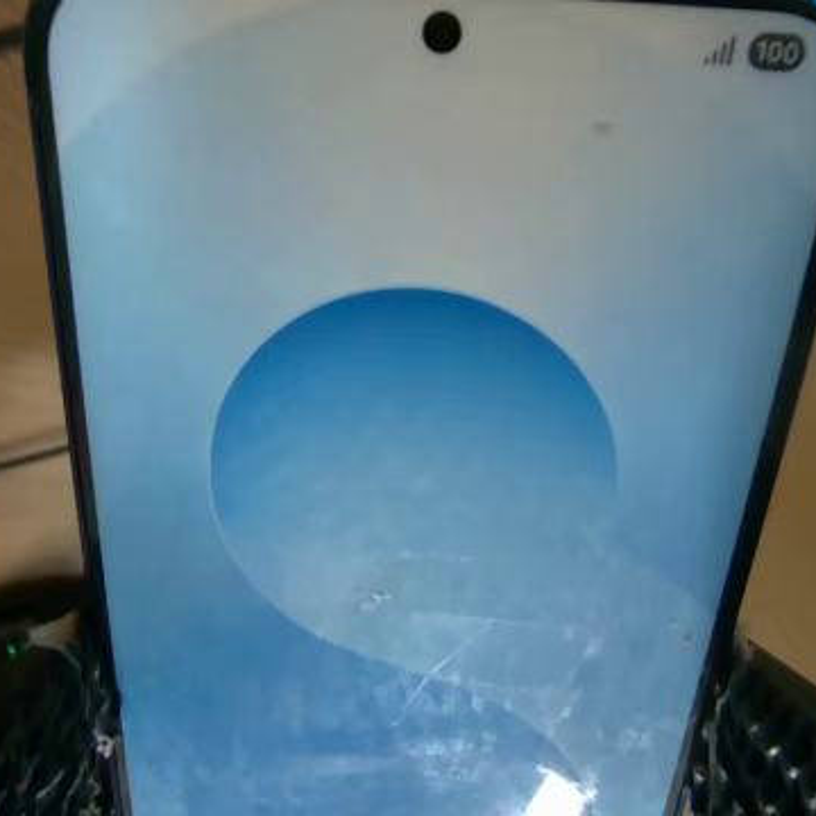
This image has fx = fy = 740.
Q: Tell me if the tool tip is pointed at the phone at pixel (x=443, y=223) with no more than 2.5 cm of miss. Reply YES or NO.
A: NO
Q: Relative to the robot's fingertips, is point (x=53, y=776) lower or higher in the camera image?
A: lower
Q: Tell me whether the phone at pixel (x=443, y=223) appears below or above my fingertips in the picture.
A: above
